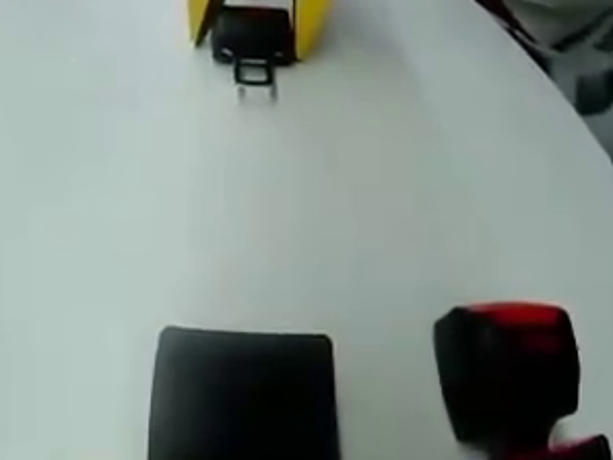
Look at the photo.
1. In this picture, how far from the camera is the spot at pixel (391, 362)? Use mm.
Approximately 154 millimetres.
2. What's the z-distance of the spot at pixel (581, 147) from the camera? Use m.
The camera is 0.291 metres from the spot at pixel (581, 147).
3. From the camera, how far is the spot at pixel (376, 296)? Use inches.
The depth is 6.8 inches.
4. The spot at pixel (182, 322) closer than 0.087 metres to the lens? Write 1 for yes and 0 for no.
0
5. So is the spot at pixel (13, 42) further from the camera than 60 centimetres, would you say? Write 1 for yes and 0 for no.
0
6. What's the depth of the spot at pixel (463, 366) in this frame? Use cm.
13.1 centimetres or so.
